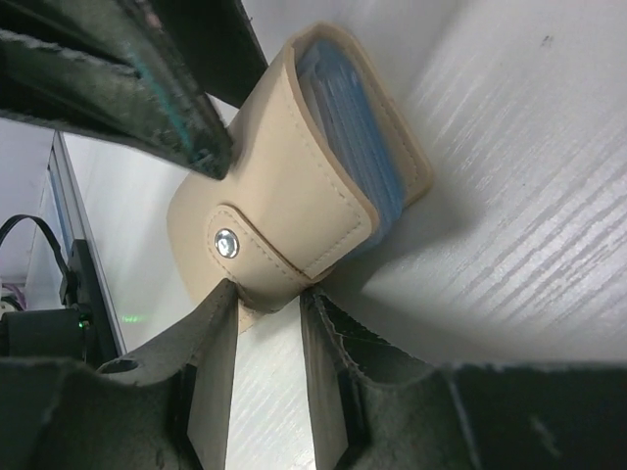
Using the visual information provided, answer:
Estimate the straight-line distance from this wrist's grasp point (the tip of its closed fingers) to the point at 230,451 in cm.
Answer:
9.1

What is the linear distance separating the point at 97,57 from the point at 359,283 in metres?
0.10

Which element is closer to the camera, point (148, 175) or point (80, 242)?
point (148, 175)

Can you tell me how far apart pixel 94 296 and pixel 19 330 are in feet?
0.19

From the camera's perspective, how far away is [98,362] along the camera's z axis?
0.29 metres

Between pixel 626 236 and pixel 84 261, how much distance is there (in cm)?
36.8

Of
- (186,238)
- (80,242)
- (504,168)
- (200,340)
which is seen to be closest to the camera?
(200,340)

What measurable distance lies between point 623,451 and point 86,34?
119 millimetres

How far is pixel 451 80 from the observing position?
0.12 meters

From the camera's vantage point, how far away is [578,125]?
96 millimetres

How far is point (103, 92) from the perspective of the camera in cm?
10.7

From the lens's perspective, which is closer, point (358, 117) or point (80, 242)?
point (358, 117)

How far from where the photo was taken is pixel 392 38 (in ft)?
0.43

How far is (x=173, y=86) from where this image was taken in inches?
4.05

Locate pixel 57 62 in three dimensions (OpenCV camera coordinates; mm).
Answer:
(-65, -44, 102)

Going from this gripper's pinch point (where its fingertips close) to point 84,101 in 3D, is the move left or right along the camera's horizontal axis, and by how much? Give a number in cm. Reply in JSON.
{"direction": "left", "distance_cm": 4.7}

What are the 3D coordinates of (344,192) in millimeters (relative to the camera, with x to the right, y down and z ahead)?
(7, -10, 102)

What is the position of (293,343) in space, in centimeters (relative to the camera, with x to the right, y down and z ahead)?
(-0.8, 4.1, 15.9)

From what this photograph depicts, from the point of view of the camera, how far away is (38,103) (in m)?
0.11

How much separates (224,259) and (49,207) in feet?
1.59

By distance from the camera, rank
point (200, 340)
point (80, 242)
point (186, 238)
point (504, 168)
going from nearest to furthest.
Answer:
point (200, 340) → point (504, 168) → point (186, 238) → point (80, 242)

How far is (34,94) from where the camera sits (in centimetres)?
10.9

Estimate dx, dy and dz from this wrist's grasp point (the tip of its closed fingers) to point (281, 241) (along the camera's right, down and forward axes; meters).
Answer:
(0.006, -0.015, -0.028)

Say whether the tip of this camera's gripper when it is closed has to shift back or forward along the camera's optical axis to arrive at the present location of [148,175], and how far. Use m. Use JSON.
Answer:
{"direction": "forward", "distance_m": 0.122}

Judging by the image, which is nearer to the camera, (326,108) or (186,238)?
(326,108)

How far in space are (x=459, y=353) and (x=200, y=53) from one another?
4.77 inches

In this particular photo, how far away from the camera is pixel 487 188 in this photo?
10.9 cm
